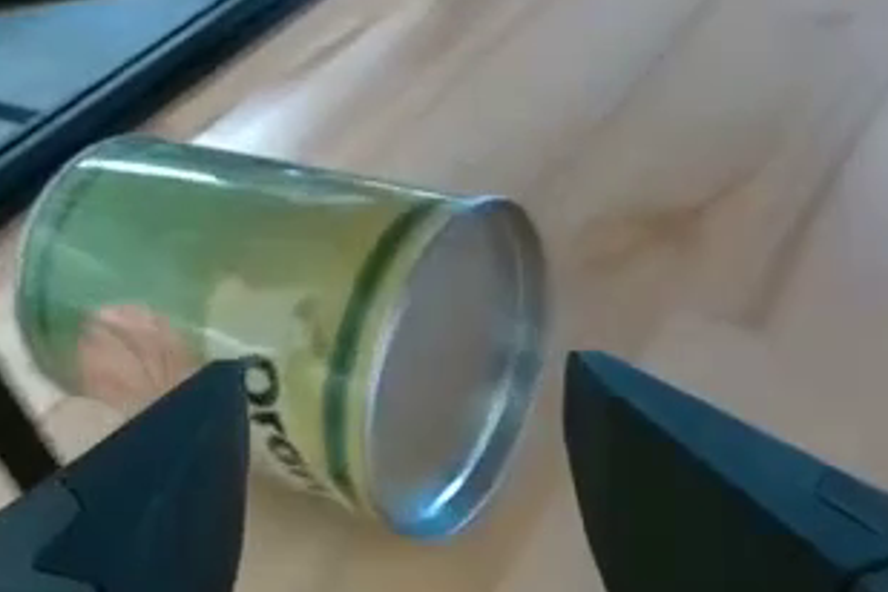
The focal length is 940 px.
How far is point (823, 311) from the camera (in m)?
0.21
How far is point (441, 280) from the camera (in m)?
0.17
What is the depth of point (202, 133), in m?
0.36
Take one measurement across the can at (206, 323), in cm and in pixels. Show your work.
Real size ≈ 11.6 cm
Endpoints: (16, 291), (535, 380)
Size in the image = √((535 - 16)² + (380 - 291)²) = 527 px
